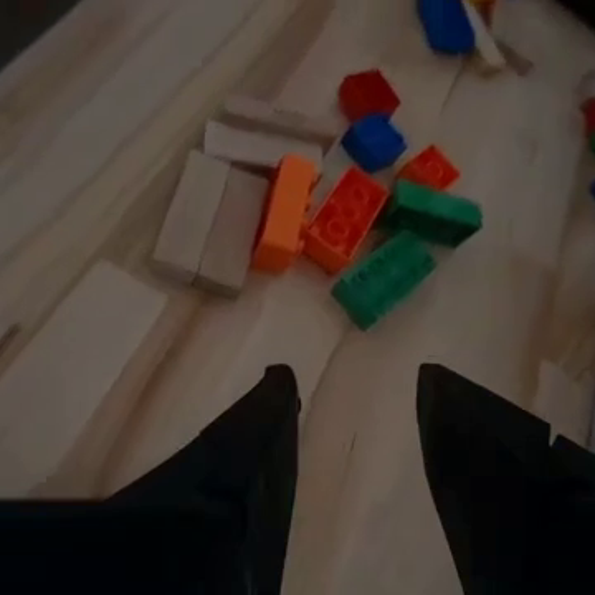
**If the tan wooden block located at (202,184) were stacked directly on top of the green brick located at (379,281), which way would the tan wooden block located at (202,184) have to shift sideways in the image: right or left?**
Right.

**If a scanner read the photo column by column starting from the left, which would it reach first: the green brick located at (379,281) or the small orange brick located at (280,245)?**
The small orange brick.

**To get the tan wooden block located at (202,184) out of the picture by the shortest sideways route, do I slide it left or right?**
Left.

